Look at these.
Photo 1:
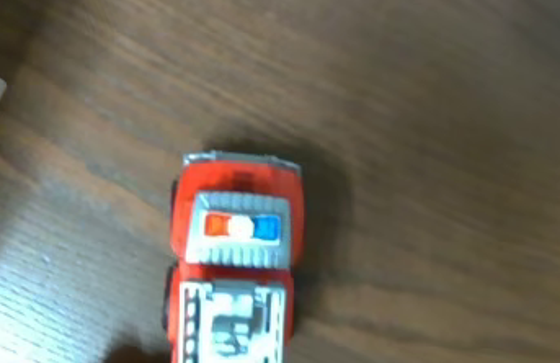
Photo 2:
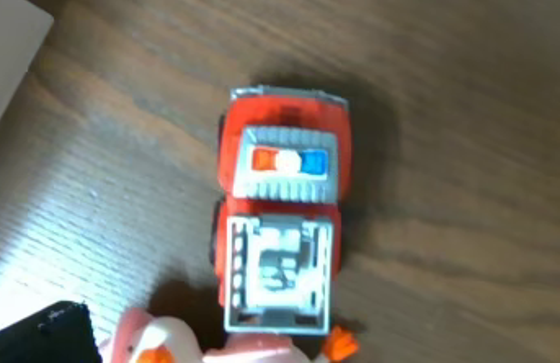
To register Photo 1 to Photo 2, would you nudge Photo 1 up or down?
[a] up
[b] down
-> a
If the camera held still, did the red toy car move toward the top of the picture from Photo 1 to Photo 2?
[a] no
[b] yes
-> b
